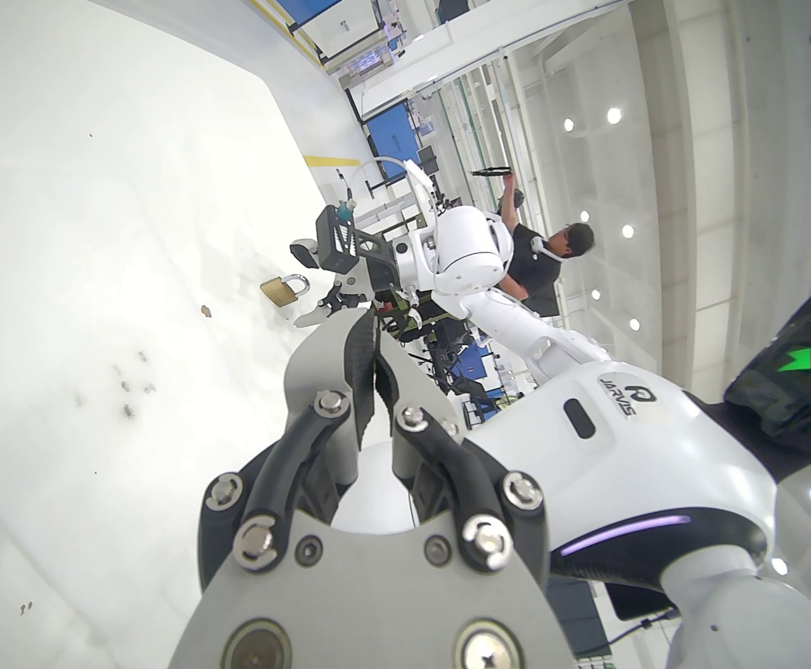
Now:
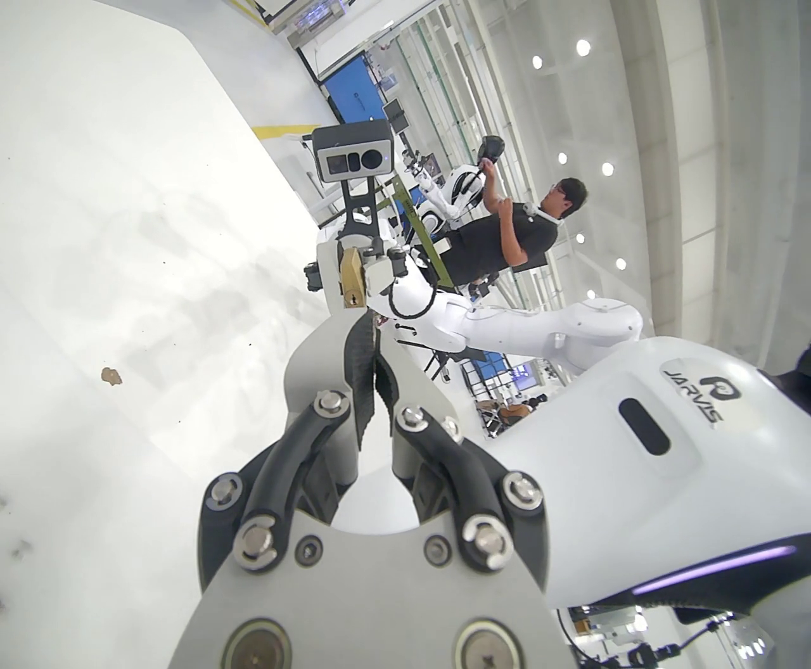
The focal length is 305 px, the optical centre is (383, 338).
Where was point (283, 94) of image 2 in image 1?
[330, 129]
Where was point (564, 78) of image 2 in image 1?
[593, 142]
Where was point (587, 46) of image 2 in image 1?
[618, 115]
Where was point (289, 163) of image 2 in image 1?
[327, 190]
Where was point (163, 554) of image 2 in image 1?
[215, 426]
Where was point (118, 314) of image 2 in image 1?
[209, 273]
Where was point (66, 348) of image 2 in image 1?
[180, 284]
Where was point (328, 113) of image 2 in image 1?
[366, 150]
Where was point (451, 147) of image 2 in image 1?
[477, 194]
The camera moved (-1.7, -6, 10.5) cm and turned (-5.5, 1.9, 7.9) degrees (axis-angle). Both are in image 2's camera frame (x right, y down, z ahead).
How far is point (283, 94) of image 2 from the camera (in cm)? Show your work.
Same point in image 1: (330, 129)
Lens distortion: too large to triangulate
Estimated depth ≈ 324.9 cm
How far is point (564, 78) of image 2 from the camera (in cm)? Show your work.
Same point in image 1: (593, 142)
Lens distortion: too large to triangulate
Estimated depth ≈ 401.6 cm
